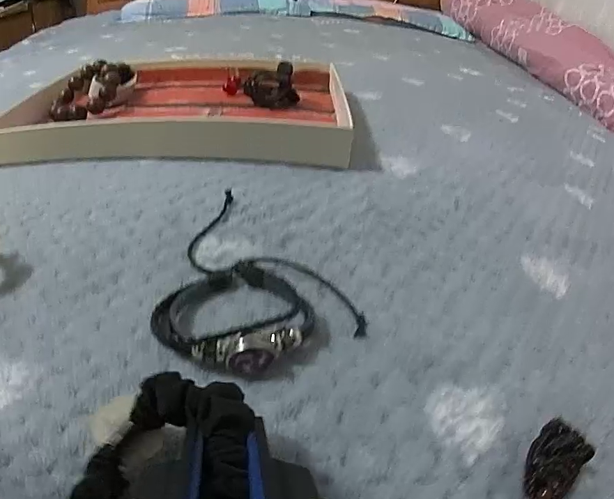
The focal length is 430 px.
Query: Taking 200 cm as the threshold, is the surface at (395,29) beyond it from the camera? Format: JSON
Result: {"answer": false}
Query: Which one is more distant from the lens: the surface at (117,323) or the surface at (327,50)? Format: JSON
Result: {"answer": "surface at (327,50)"}
Query: how far is the surface at (328,344) from the surface at (348,322) in real life
Use cm. Format: JSON
Result: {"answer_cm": 1.7}
